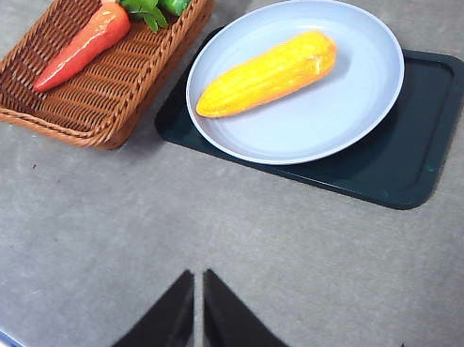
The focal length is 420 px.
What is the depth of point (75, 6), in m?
0.514
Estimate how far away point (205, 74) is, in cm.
43.5
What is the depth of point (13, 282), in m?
0.394
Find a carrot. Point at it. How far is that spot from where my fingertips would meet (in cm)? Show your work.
Where the fingertips would meet: pixel (199, 282), depth: about 12.3 cm
Carrot: pixel (81, 46), depth: about 48.2 cm
Ahead = object depth - fingertip depth = 48.2 - 12.3 = 35.9 cm
Right of the fingertips: about -13.1 cm
Down from the fingertips: about -18.2 cm
Total distance = sqrt(ahead^2 + right^2 + down^2) = sqrt(35.9^2 + (-13.1)^2 + (-18.2)^2) = 42.3 cm
